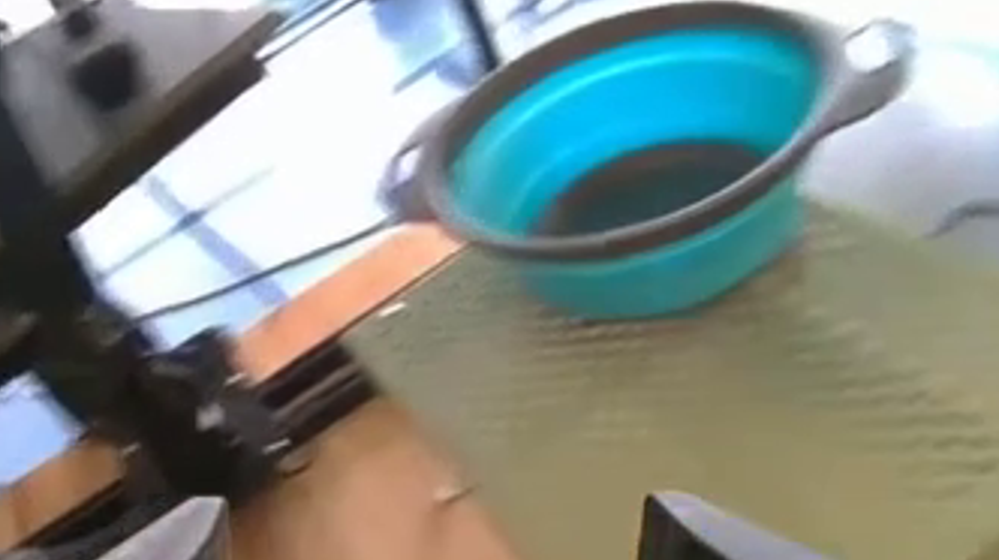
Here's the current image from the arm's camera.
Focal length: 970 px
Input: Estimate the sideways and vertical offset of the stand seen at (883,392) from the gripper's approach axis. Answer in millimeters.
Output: right 199mm, down 93mm
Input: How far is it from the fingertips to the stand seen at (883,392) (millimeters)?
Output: 342mm
